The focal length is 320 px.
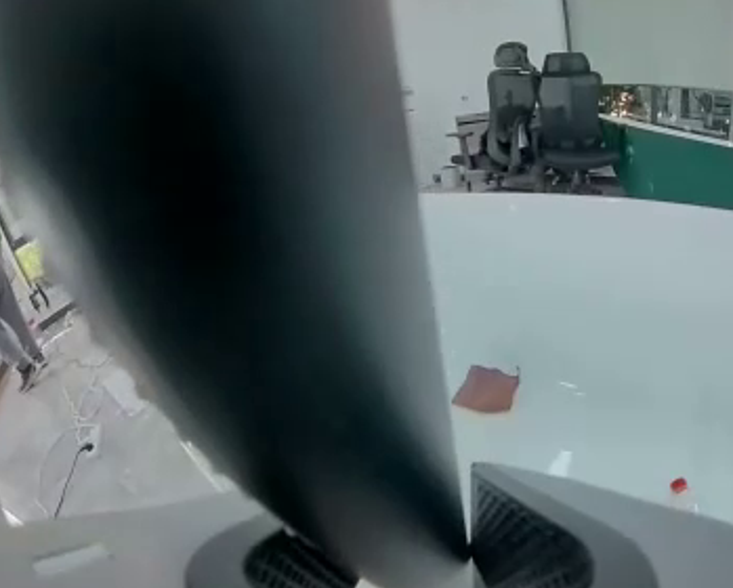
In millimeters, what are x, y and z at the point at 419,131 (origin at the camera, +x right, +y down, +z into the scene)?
(560, -1911, 3445)

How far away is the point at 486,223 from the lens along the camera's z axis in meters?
0.743

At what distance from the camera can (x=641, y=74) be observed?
1.769m

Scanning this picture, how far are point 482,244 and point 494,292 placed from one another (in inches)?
5.14

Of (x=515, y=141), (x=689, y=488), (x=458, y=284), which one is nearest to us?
(x=689, y=488)

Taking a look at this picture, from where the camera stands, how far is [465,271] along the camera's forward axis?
0.822 meters

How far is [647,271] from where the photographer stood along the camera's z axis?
49.5cm

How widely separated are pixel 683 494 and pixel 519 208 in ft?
2.373

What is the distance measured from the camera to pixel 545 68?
177.2 cm

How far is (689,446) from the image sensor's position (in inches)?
16.21

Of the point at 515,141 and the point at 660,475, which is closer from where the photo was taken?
the point at 660,475

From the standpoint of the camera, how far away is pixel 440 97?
307.2cm

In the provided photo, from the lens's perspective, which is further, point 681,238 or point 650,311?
point 650,311

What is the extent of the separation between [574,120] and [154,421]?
299.7 centimetres

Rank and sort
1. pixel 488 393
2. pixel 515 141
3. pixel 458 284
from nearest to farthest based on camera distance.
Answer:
1. pixel 488 393
2. pixel 458 284
3. pixel 515 141

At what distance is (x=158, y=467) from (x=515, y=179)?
2715mm

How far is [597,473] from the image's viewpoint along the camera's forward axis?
0.473m

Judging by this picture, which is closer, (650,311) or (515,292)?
(650,311)

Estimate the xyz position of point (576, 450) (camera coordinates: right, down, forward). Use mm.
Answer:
(439, 338, 531)

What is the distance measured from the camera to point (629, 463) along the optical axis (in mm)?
459

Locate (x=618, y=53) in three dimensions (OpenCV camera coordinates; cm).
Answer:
(205.2, -216.3, 181.7)

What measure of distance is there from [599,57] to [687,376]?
3.050 meters

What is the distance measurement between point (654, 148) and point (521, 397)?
7.066 feet
